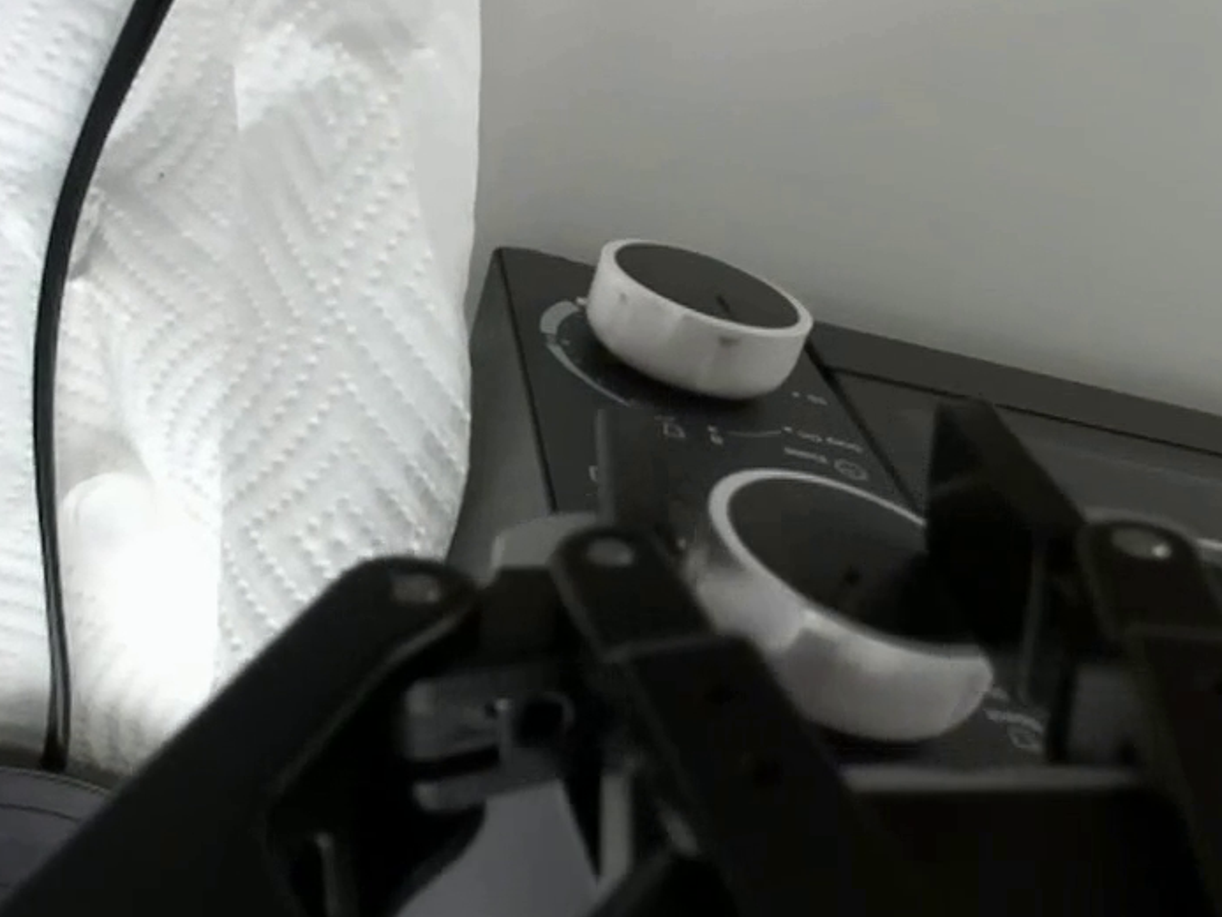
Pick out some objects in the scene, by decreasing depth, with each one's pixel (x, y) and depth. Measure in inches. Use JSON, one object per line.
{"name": "white plastic object", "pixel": [131, 566], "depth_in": 12.3}
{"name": "white plastic object", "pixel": [679, 344], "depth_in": 9.0}
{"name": "white plastic object", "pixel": [840, 672], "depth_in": 6.1}

